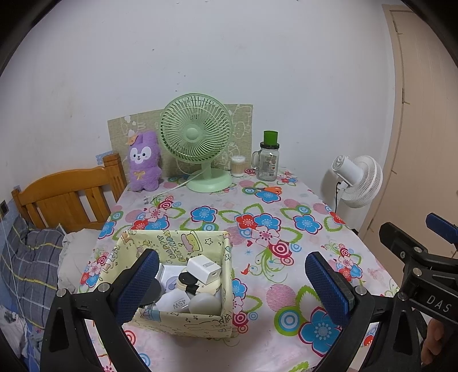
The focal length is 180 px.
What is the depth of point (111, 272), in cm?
21.3
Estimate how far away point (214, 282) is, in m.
0.27
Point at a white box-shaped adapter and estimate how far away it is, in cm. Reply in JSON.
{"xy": [201, 266], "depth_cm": 26.1}
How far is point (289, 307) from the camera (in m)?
0.25
